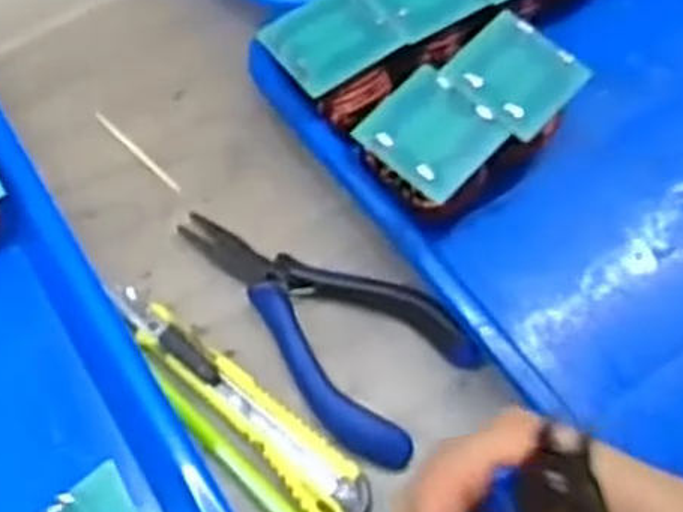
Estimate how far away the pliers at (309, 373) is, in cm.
40.9
